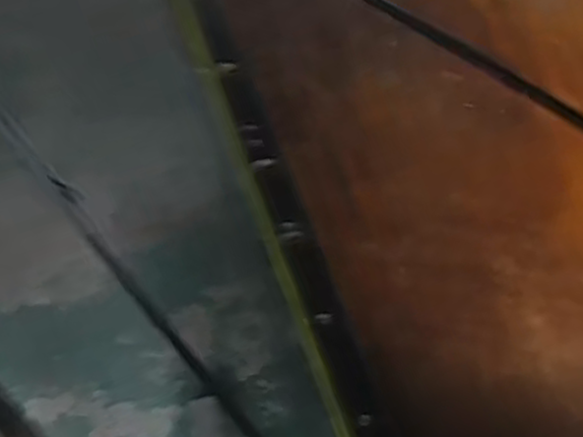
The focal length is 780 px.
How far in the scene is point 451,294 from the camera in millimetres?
833

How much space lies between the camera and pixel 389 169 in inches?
35.96

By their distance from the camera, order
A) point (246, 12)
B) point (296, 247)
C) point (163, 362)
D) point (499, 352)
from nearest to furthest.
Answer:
point (499, 352) → point (296, 247) → point (246, 12) → point (163, 362)

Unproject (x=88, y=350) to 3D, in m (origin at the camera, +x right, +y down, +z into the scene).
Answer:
(-0.408, 0.278, 1.689)

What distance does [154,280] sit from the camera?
1.762 metres

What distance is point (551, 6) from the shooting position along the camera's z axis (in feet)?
3.293

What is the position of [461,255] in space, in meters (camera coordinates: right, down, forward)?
(0.191, 0.041, 0.853)

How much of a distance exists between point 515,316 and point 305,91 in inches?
15.31

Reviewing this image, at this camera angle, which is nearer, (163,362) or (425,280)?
(425,280)

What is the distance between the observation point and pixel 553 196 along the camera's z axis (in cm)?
88.4

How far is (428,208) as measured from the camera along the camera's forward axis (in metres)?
0.888

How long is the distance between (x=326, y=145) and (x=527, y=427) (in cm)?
40.0

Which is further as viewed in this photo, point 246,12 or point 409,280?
point 246,12

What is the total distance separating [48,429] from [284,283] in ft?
3.207

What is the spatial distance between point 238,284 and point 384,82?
0.832 m

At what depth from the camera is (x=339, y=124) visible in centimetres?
96.0

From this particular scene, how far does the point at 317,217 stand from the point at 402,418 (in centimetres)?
24.7

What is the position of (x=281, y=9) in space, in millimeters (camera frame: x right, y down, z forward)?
(-7, -274, 1078)

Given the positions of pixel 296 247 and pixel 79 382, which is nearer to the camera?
pixel 296 247

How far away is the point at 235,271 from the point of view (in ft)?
5.707

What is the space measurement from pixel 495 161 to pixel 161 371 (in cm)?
95.1

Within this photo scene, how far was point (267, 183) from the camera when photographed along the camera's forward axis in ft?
3.054

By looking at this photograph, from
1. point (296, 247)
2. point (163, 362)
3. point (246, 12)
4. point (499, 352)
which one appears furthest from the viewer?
point (163, 362)
